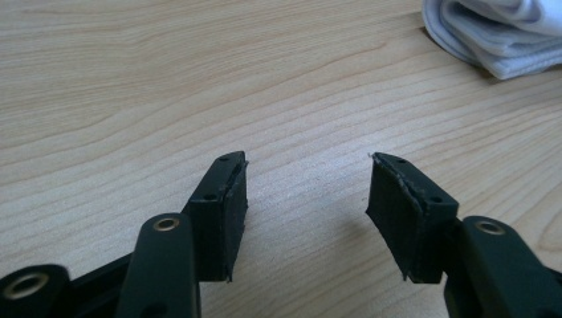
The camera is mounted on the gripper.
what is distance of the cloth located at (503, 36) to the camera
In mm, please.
147
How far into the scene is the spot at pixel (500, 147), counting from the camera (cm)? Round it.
14
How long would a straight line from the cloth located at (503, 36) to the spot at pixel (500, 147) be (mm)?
58
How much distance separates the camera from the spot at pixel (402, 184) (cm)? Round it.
8
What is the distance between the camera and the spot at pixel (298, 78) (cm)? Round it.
15
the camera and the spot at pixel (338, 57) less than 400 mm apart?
yes
